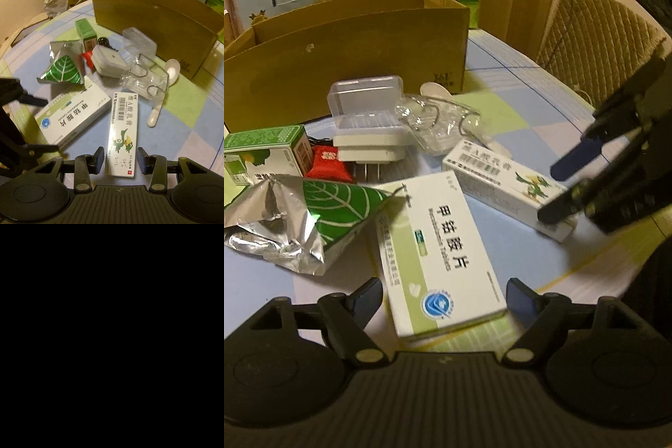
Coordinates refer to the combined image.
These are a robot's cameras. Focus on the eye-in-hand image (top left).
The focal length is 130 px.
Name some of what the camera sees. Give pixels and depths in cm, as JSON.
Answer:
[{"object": "green bird", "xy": [123, 132], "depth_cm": 17.6}, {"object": "white spoon", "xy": [170, 70], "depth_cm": 23.5}]

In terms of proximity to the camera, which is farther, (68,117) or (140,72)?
(140,72)

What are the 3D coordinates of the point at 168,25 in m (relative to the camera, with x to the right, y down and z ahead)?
(0.100, -0.162, 0.182)

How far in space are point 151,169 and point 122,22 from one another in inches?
12.47

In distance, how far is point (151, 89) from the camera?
0.700ft

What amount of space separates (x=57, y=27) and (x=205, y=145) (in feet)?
1.802

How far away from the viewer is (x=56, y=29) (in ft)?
1.170

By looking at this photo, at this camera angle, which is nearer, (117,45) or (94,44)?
(94,44)

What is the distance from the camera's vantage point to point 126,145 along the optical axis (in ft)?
0.557

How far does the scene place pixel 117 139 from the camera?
6.83 inches

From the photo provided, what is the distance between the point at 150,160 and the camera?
9.5 cm

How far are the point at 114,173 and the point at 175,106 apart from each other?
0.159 m

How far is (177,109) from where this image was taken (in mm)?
213

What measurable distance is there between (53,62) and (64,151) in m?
0.157

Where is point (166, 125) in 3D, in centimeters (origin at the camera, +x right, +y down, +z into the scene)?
(9.2, 2.1, 20.3)

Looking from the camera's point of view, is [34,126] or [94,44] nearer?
[34,126]

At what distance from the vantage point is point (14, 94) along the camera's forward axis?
0.154m

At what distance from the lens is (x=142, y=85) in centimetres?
22.1
